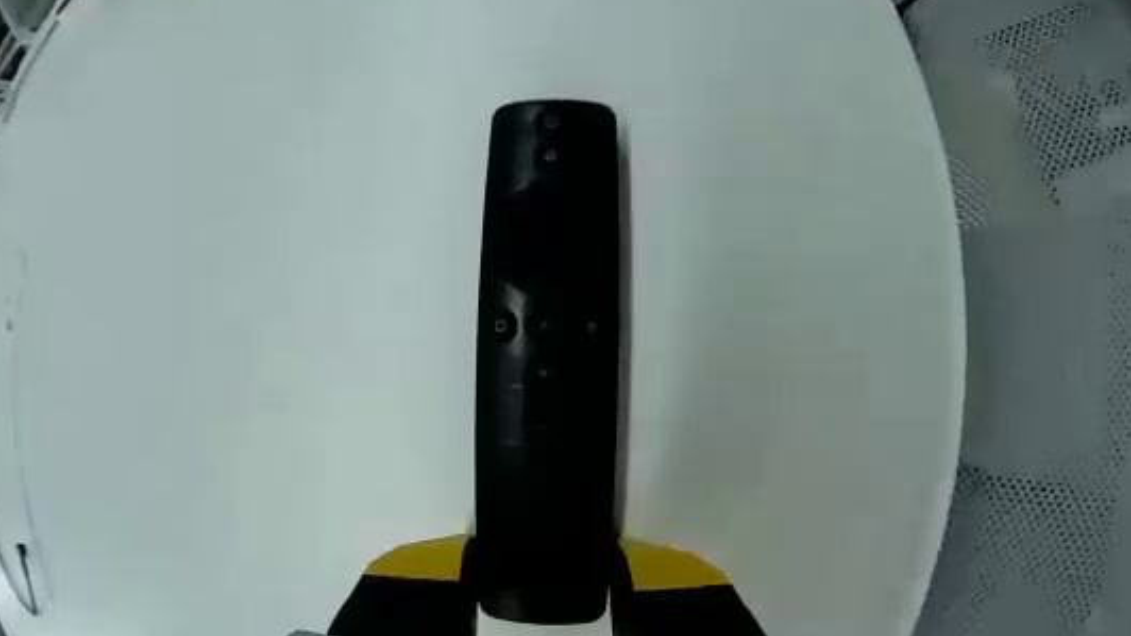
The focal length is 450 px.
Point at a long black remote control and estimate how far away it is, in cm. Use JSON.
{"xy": [551, 215], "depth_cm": 11.1}
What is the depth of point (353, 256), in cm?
13.2
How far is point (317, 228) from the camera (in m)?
0.13
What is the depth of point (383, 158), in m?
0.14
